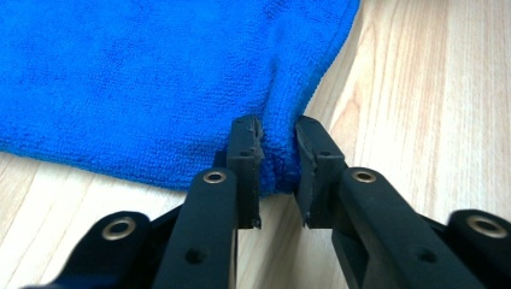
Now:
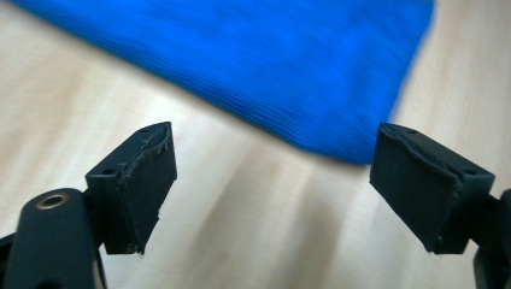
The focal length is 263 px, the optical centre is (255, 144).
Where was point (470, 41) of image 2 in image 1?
out of view
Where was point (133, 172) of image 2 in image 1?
on the gripper
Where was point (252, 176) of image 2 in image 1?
out of view
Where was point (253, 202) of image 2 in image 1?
out of view
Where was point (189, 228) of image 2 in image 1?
out of view
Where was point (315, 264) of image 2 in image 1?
out of view
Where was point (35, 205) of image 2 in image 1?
on the gripper
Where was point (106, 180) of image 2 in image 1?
on the gripper
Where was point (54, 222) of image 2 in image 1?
on the gripper
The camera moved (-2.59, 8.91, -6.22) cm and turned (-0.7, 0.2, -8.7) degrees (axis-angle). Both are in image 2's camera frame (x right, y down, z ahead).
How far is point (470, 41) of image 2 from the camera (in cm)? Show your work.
In image 1: out of view, so can't triangulate
Depth by eye ≈ 17.2 cm
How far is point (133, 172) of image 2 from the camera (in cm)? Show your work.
In image 1: it moves with the camera, so can't triangulate
Depth by eye ≈ 7.1 cm
